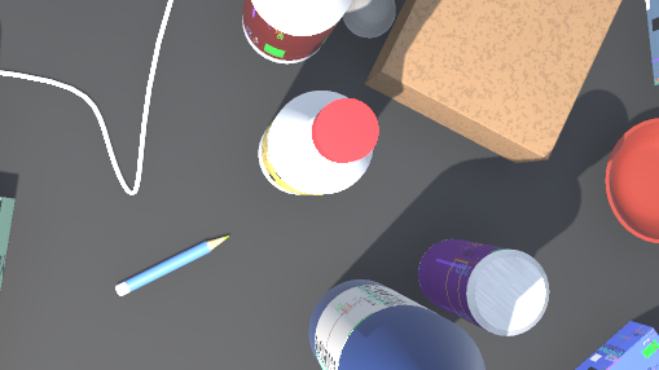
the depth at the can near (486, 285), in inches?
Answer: 19.8 inches.
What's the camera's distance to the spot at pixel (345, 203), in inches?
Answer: 24.7 inches.
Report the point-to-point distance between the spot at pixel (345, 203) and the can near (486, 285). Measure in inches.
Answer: Roughly 6.2 inches.
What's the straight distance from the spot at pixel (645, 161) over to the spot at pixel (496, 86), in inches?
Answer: ~6.5 inches
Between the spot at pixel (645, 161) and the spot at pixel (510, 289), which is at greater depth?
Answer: The spot at pixel (645, 161) is further away.
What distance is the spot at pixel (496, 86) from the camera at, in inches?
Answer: It's about 22.7 inches away.
